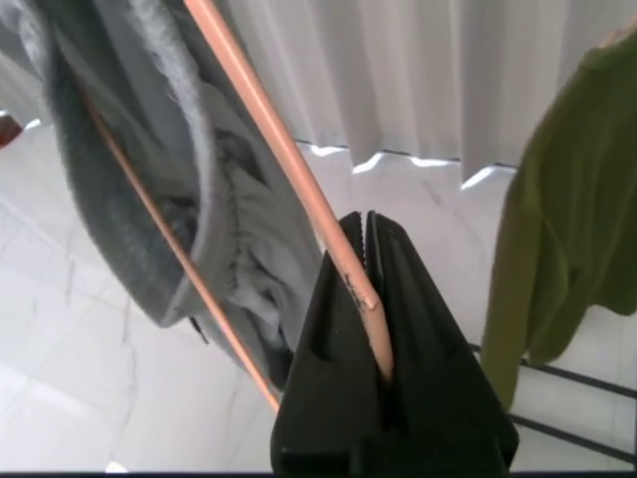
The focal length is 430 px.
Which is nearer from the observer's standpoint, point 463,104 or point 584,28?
point 584,28

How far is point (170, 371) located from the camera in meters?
1.34

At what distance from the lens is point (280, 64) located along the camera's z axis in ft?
5.08

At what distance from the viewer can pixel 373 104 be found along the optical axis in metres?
1.52

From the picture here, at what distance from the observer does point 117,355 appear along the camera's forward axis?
143.5cm

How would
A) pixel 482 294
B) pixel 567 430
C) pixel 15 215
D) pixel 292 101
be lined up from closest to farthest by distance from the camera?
pixel 567 430, pixel 482 294, pixel 292 101, pixel 15 215

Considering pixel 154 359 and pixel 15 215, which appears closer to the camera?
pixel 154 359

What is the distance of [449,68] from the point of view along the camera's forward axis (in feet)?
4.11

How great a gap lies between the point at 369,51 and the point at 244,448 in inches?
48.08

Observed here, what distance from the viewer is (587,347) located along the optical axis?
1060 mm

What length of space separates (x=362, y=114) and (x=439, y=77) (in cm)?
32.6

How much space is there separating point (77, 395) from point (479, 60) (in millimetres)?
1577

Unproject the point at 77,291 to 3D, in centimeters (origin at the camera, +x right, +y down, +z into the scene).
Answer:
(-93.2, 20.3, 167.1)

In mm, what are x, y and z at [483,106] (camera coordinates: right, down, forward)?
(497, -398, 1282)

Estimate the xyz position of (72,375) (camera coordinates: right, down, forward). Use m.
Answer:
(-0.814, 0.449, 1.424)

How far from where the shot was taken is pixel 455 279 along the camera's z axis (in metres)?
1.28

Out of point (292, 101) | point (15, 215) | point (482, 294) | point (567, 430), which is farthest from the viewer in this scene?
point (15, 215)

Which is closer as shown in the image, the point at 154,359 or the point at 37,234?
the point at 154,359

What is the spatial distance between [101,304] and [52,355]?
0.23 metres

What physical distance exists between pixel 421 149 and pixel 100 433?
54.91 inches

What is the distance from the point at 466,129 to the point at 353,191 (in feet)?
1.53

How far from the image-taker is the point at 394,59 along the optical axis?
52.25 inches

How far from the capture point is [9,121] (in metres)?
2.75
